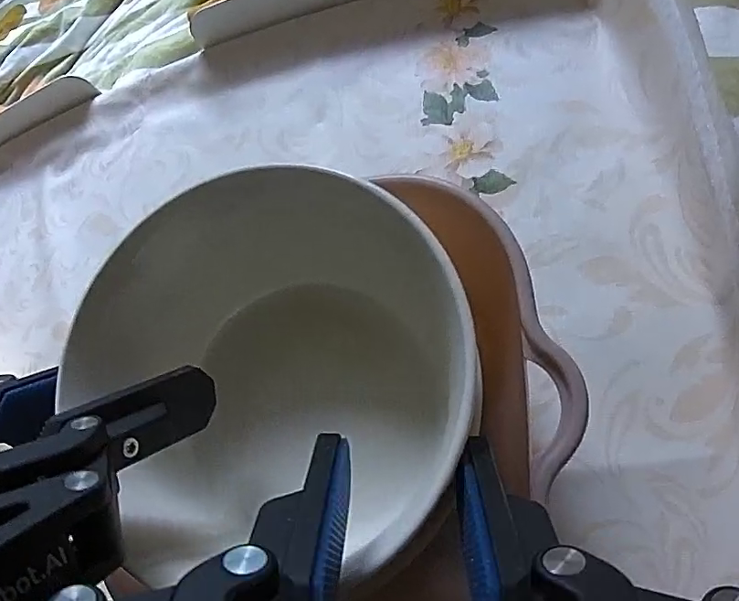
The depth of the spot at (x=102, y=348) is 15.2 centimetres.
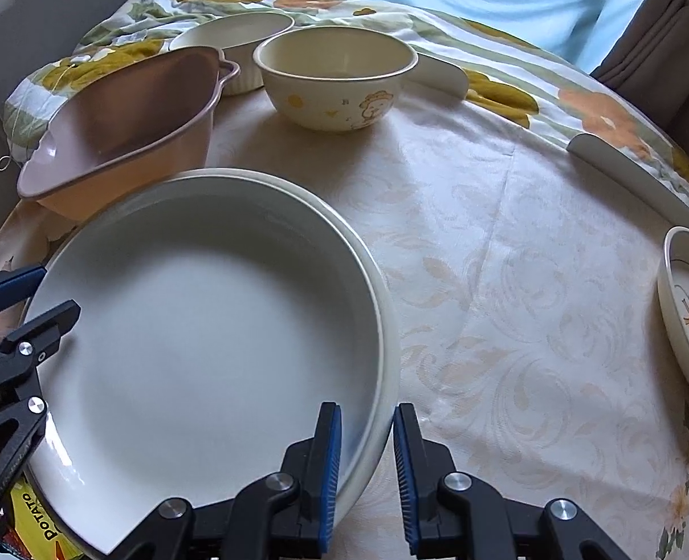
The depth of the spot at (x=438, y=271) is 18.9 centimetres.
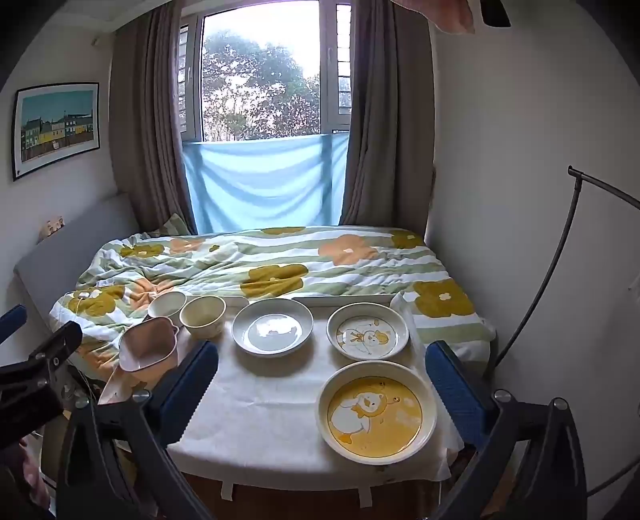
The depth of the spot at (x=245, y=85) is 134.2 centimetres.
